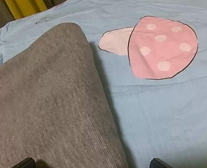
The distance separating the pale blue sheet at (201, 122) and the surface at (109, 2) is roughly 13.4in.
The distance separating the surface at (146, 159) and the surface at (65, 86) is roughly 4.1in.
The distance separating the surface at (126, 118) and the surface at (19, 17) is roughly 44.5in.
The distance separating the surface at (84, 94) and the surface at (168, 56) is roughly 5.2in.
